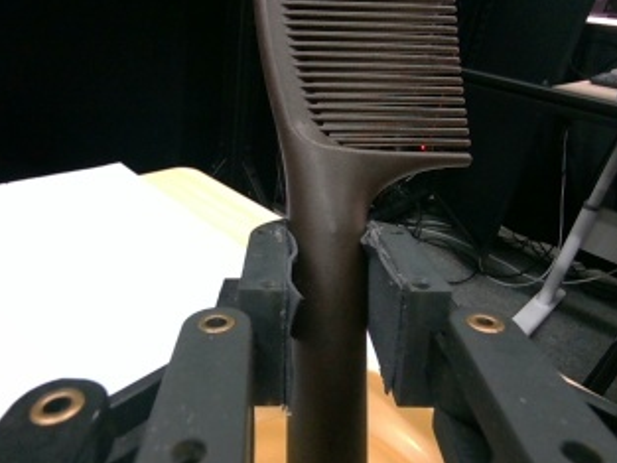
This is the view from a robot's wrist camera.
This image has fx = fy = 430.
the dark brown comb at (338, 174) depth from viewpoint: 8.4cm
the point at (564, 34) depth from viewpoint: 128.7cm
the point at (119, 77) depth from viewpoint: 117.1cm
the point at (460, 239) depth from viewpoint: 183.6cm
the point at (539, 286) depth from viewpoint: 165.3cm
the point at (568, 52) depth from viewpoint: 128.5cm
